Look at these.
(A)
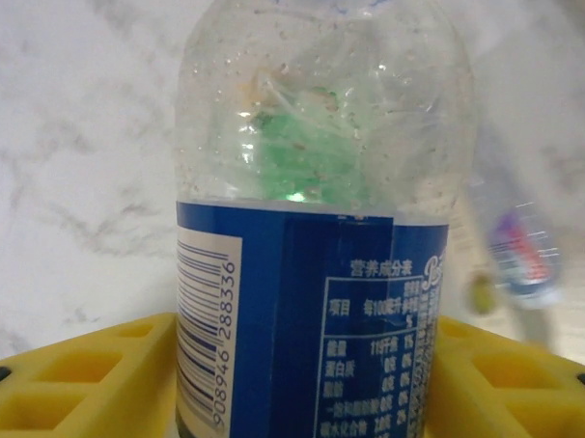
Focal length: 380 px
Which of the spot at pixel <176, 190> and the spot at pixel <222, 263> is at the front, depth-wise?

I'd say the spot at pixel <222, 263>.

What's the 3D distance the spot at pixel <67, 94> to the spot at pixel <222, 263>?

Somewhere around 18.5 cm.

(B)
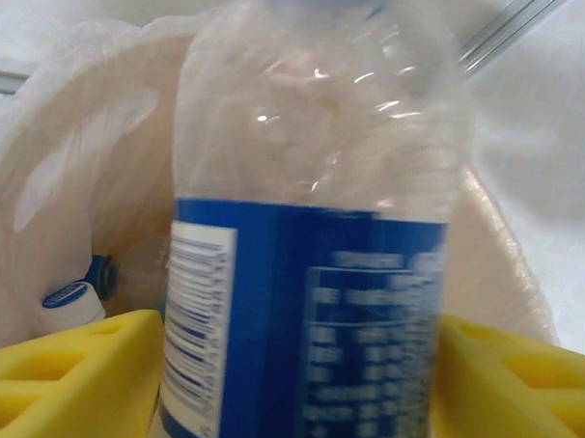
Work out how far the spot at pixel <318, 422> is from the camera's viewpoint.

It's 6.8 cm away.

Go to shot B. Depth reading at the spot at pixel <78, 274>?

23.5 cm, roughly.

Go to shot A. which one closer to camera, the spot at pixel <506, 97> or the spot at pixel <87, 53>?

Going with the spot at pixel <87, 53>.

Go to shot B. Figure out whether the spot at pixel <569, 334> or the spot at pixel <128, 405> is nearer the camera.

The spot at pixel <128, 405> is nearer.

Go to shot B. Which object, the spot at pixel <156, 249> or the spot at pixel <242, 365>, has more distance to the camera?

The more distant is the spot at pixel <156, 249>.

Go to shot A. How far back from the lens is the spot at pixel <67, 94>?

It's roughly 19.6 cm from the lens.

